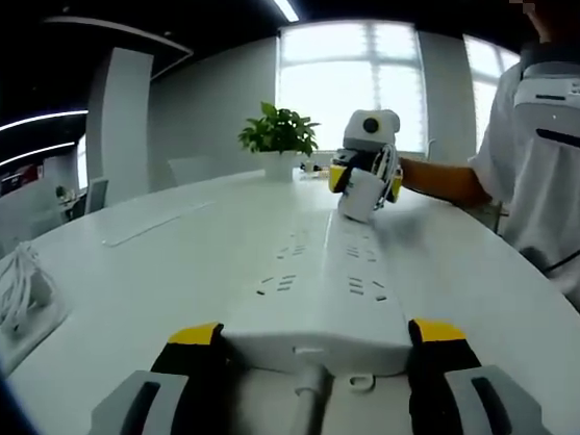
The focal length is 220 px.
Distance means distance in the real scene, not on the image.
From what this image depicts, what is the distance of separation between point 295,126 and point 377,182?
0.827m

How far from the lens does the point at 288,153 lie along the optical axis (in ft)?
3.122

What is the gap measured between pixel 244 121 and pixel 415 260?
2.741 m

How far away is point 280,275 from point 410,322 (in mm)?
77

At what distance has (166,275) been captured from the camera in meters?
0.177

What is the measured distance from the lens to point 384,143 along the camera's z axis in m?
0.287

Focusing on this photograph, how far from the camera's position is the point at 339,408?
0.204 feet

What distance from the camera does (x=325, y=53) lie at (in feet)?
6.855

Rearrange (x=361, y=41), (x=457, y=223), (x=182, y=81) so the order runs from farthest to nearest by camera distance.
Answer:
1. (x=182, y=81)
2. (x=361, y=41)
3. (x=457, y=223)

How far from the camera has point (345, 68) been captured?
209.2cm

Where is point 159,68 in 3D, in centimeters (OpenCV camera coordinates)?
(-209.1, -230.5, 239.5)

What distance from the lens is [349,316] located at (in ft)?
0.272

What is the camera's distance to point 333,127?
2370 millimetres

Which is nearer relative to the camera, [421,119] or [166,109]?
[421,119]

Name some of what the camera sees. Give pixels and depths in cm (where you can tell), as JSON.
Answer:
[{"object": "white shirt", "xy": [566, 171]}, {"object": "white table", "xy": [155, 275], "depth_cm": 17.6}, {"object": "long white power strip", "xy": [327, 285], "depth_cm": 10.5}, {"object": "white charger", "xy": [355, 197], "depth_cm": 23.5}, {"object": "potted plant", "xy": [275, 134], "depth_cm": 93.7}]

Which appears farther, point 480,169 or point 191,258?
point 480,169

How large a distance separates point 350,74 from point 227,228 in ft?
8.441

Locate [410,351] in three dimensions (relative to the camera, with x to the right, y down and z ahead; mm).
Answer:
(48, 55, 68)
